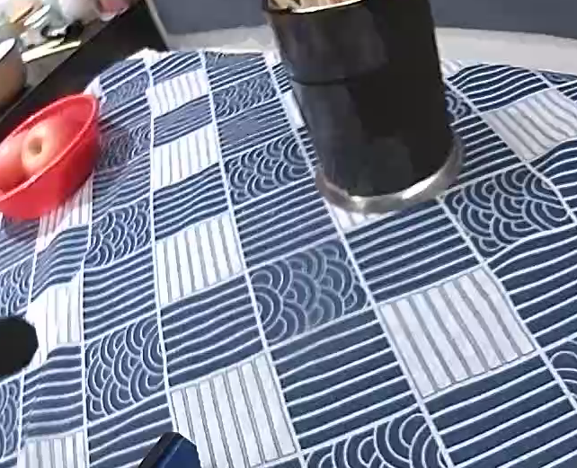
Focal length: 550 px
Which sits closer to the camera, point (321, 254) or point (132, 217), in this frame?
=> point (321, 254)
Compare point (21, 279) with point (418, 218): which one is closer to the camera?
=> point (418, 218)
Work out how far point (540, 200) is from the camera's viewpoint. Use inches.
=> 13.7 in
